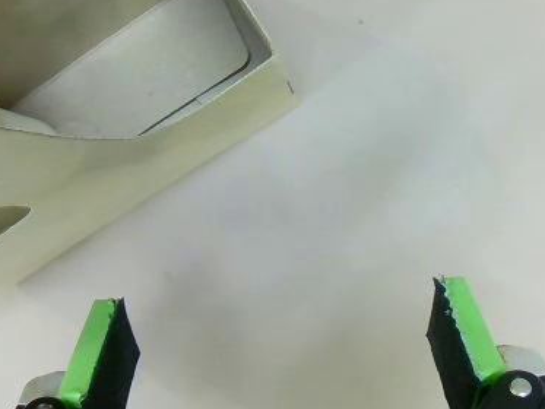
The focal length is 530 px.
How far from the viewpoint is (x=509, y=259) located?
22.8cm

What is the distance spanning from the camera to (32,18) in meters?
0.204

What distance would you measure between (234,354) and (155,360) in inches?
1.57

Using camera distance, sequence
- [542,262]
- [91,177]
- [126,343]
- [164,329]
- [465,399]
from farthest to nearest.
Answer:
[164,329] > [542,262] > [91,177] > [126,343] > [465,399]

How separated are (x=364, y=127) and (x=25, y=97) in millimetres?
176

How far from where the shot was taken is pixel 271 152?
0.794 ft

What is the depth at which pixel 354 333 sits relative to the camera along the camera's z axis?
0.237 m

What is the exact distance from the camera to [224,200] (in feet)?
0.803

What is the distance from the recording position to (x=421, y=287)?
0.765 feet

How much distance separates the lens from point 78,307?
0.834ft

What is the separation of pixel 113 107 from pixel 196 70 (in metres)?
0.046

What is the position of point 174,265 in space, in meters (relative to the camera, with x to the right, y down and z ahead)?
(-0.046, 0.029, 0.248)

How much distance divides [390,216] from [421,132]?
4.1 centimetres

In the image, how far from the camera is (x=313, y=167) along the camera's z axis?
0.240 metres

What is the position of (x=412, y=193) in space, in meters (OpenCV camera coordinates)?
(0.063, -0.004, 0.234)

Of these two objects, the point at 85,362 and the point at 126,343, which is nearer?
the point at 85,362

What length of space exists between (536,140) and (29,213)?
0.717 ft

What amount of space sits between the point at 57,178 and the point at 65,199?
0.021 metres

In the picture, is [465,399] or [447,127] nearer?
[465,399]

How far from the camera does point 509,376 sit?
9.5 cm

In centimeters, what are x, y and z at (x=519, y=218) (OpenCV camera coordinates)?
(11.4, 0.8, 22.7)

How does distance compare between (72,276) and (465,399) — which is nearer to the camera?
(465,399)

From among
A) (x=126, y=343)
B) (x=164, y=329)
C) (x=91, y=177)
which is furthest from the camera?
(x=164, y=329)
